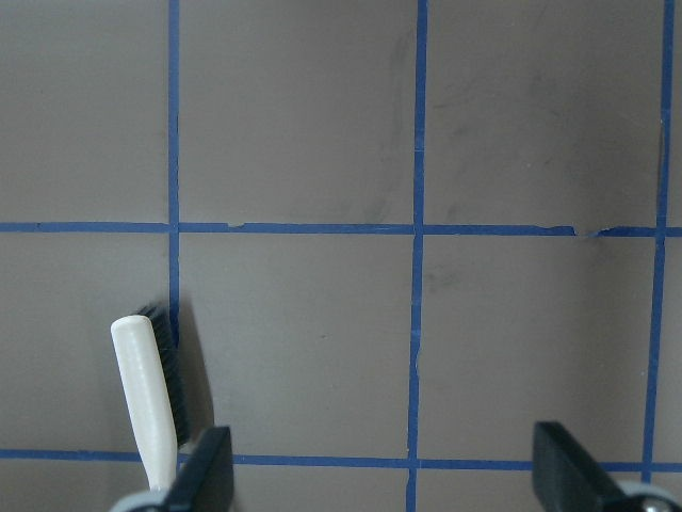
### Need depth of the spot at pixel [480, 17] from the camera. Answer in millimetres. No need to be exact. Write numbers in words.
four hundred seventy-four millimetres

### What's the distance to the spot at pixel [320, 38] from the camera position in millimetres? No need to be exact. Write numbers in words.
four hundred eighty millimetres

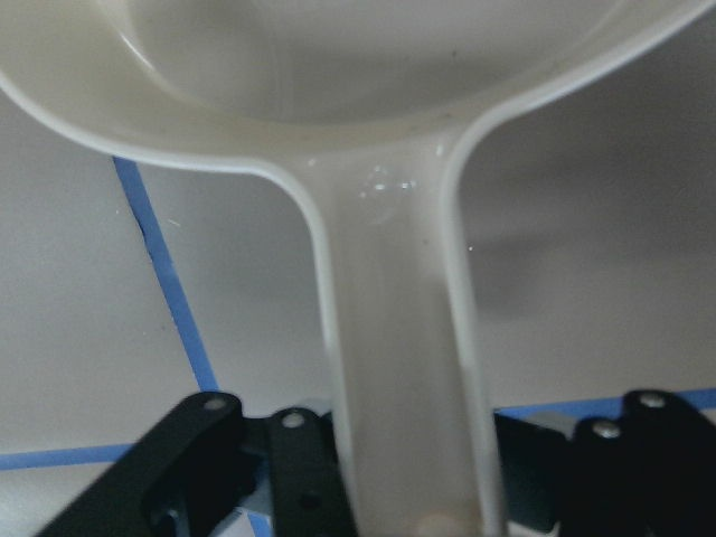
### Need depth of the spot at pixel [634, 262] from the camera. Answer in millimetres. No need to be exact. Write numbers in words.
one hundred ninety-six millimetres

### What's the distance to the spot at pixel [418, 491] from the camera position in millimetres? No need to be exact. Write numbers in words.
one hundred twelve millimetres

